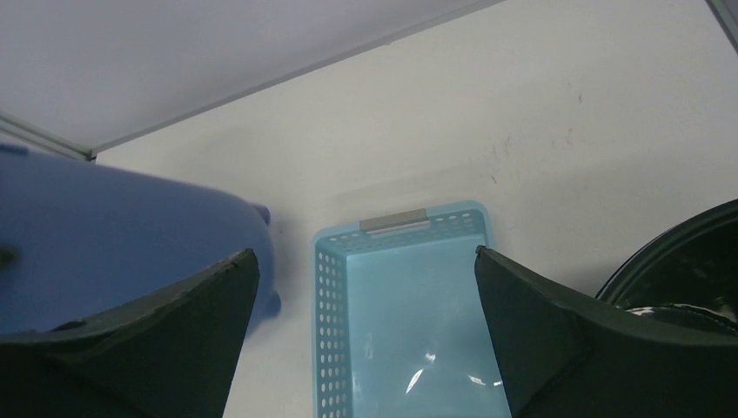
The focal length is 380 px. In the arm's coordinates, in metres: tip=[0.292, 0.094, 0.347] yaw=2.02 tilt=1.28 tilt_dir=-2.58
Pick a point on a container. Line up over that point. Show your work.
Container: pixel (403, 359)
Where the gripper would land: (471, 324)
Offset right in the picture ≈ -0.084 m
Offset up in the picture ≈ -0.037 m
Picture right, in the arm's axes = (cos(yaw), sin(yaw)) = (cos(2.02), sin(2.02)) = (-0.434, 0.901)
Picture up, in the arm's axes = (-sin(yaw), cos(yaw)) = (-0.901, -0.434)
Move = offset right × picture right + offset up × picture up = -0.084 × (-0.434, 0.901) + (-0.037) × (-0.901, -0.434) = (0.070, -0.060) m
Target = tip + move = (0.292, 0.094) + (0.070, -0.060) = (0.362, 0.034) m
Distance to move = √(0.070² + (-0.060)²) = 0.092 m
Lined up before the move (within 0.02 m)? 0.092 ≥ 0.02, so no
